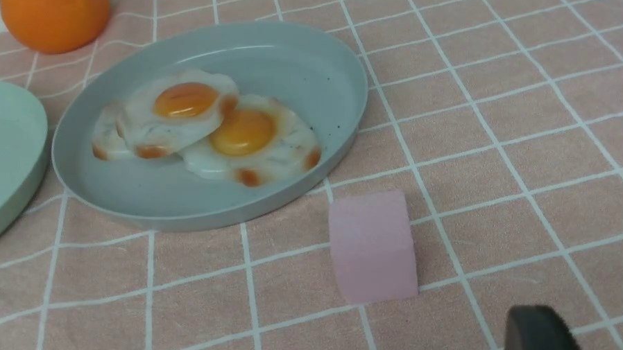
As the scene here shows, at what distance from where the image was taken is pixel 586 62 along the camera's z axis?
37.9 cm

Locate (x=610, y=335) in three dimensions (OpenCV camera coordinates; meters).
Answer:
(0.122, 0.065, 0.249)

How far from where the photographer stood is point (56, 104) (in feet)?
1.45

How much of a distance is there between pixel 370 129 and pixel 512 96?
0.09 m

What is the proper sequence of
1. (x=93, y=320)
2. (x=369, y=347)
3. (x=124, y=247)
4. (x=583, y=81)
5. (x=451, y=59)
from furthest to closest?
1. (x=451, y=59)
2. (x=583, y=81)
3. (x=124, y=247)
4. (x=93, y=320)
5. (x=369, y=347)

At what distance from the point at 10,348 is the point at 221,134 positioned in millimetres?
150

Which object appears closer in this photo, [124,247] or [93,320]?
[93,320]

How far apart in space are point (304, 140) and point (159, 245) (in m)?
0.10

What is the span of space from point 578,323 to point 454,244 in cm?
6.6

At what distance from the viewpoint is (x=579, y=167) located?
0.32m

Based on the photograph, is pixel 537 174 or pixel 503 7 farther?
pixel 503 7

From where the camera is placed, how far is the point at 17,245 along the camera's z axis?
34.5cm

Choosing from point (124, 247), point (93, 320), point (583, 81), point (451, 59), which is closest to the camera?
point (93, 320)

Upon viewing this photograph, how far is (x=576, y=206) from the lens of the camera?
0.987 ft

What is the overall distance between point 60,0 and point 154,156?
0.20m

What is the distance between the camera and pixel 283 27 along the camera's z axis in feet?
1.43

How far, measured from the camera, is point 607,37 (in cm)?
39.4

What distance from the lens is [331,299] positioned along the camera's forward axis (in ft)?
0.94

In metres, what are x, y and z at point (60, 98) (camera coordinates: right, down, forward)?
(-0.172, -0.053, 0.447)

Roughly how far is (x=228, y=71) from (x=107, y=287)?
0.586ft

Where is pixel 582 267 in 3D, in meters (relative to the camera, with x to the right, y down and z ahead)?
(0.121, 0.041, 0.275)

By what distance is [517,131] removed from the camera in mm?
346

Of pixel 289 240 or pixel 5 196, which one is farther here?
pixel 5 196
